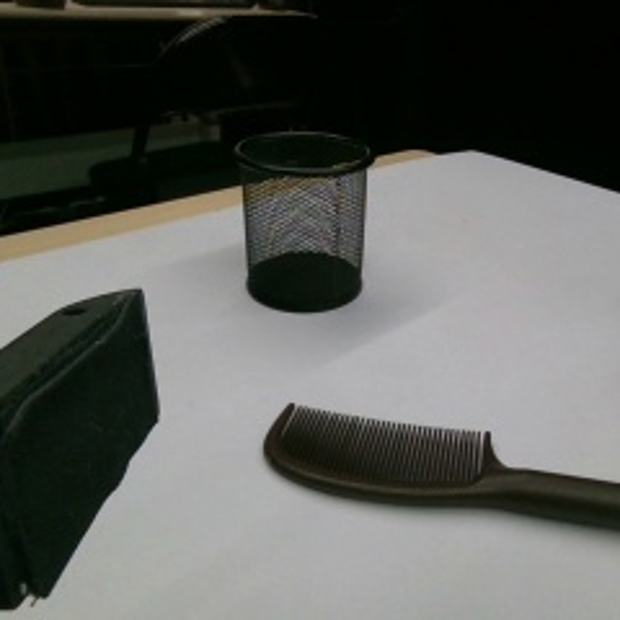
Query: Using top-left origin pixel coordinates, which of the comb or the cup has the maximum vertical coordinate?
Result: The comb.
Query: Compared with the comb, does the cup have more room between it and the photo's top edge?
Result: No.
